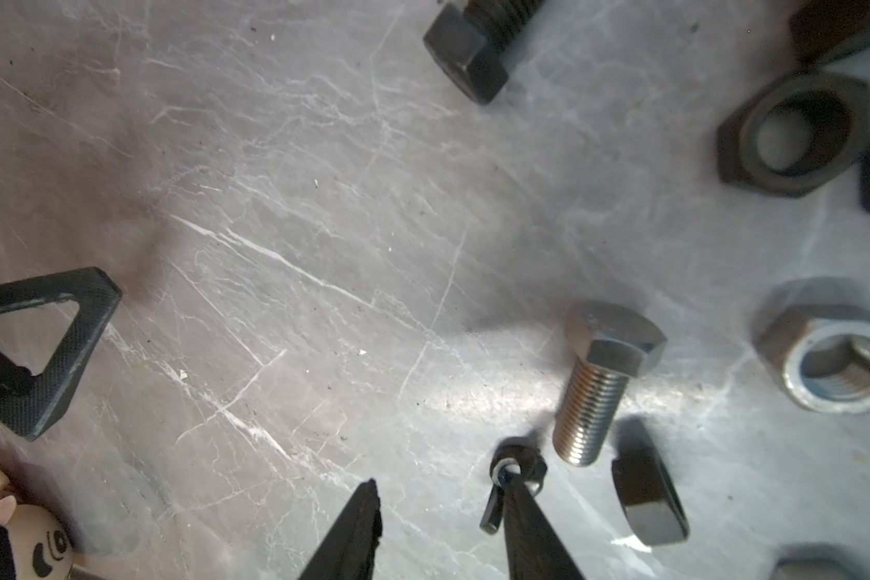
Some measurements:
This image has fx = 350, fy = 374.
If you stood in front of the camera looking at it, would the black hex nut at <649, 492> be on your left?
yes
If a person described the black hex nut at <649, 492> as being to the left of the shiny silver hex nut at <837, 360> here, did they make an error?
no
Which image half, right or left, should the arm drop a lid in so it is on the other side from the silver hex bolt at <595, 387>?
left
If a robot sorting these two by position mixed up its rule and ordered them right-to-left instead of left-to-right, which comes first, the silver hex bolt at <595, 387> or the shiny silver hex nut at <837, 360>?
the shiny silver hex nut
